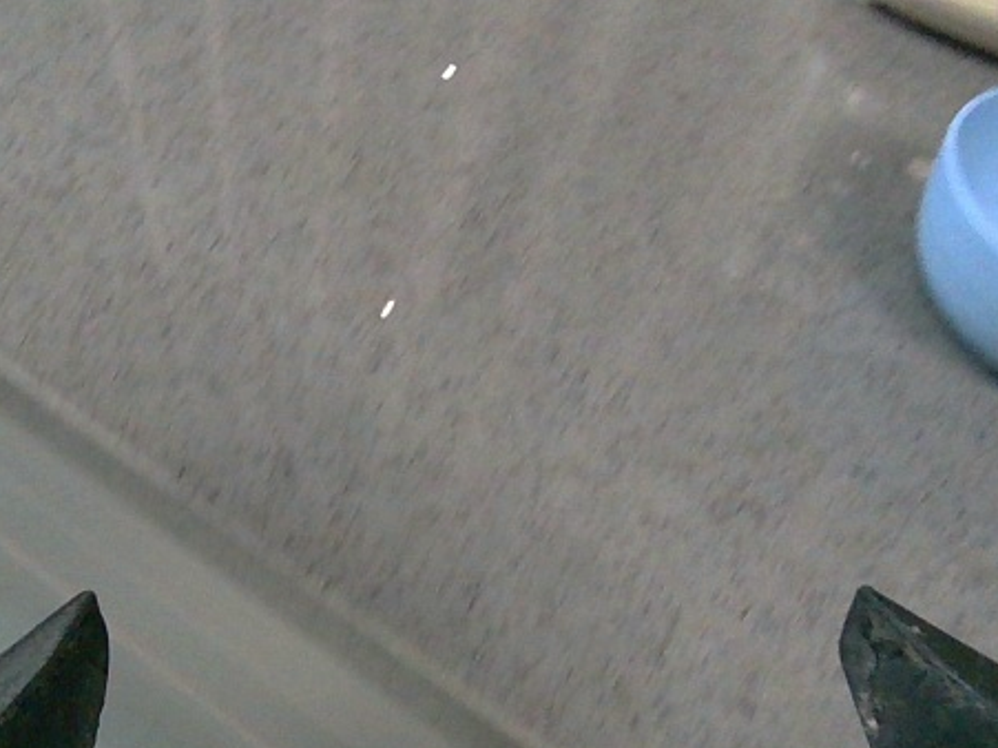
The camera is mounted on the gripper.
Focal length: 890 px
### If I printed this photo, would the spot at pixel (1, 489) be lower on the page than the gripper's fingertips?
No

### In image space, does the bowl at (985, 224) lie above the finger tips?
Yes

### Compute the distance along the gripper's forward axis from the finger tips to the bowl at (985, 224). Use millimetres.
189 millimetres

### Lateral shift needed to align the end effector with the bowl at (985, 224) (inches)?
Right by 7.0 inches

